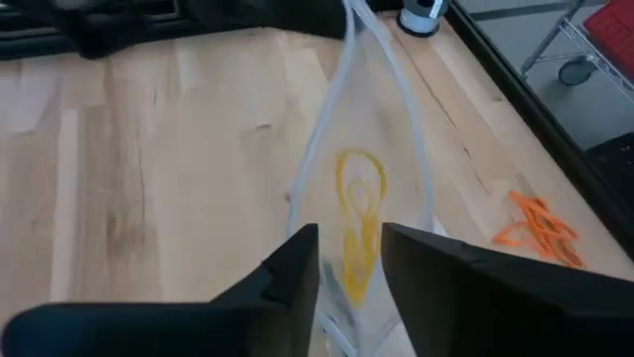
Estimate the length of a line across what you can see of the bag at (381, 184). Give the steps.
Real span ≈ 14.4 cm
Edges: (301, 163), (431, 198)
Span in pixels = sqrt((431 - 301)^2 + (198 - 163)^2) = 135 px
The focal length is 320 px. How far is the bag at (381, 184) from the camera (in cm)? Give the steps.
Distance = focal length * real span / span in pixels = 320 * 14.4 / 135 = 34.1 cm
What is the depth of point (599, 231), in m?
0.342
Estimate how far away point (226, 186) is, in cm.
32.8
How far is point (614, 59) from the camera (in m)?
1.018
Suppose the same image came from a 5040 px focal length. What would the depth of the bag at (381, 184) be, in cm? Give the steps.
Distance = focal length * real span / span in pixels = 5040 * 14.4 / 135 = 537.6 cm
